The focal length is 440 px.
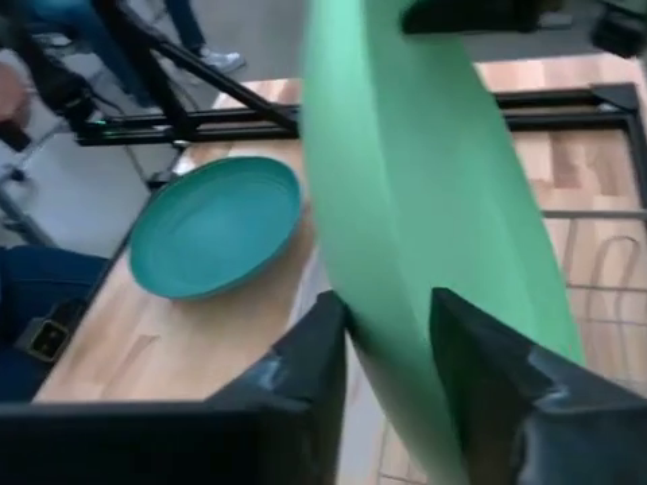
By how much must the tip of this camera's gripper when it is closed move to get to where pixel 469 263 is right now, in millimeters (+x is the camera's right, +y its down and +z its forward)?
(59, -7, 116)

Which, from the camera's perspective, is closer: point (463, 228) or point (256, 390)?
point (256, 390)

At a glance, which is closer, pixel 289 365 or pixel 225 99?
pixel 289 365

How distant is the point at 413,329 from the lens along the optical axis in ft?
0.298

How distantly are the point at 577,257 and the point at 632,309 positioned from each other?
80 mm

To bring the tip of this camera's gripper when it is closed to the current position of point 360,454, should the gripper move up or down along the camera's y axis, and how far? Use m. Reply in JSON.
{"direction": "down", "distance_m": 0.194}

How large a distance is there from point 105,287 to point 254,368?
0.691m

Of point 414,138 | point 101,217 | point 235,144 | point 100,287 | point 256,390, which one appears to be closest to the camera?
point 256,390

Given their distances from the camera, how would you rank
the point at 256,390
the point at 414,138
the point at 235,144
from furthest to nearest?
the point at 235,144 → the point at 414,138 → the point at 256,390

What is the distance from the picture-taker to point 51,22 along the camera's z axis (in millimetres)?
2130

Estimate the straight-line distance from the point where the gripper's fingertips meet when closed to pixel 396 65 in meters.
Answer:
0.169

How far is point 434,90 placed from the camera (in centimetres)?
25.2

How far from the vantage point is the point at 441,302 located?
95 mm

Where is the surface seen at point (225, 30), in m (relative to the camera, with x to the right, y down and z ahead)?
(-0.637, -1.393, 2.920)

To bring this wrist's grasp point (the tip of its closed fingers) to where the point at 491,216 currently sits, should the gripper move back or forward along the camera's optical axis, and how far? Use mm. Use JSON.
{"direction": "forward", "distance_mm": 146}

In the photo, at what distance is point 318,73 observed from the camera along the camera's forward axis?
10.9 centimetres

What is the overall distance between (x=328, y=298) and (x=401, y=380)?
0.94 inches

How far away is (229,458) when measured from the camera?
0.119ft

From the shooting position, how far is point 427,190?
0.729 ft

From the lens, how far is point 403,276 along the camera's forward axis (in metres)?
0.090

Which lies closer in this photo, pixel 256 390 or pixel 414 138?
pixel 256 390

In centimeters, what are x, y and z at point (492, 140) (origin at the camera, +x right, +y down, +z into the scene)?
(10.9, -6.5, 27.8)

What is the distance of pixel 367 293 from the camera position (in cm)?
9.5

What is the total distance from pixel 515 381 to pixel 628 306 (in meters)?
0.493

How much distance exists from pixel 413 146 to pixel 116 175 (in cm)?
217.0

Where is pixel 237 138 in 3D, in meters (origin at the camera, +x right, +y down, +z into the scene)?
(-0.156, -0.193, 0.824)

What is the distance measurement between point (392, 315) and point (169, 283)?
21.51 inches
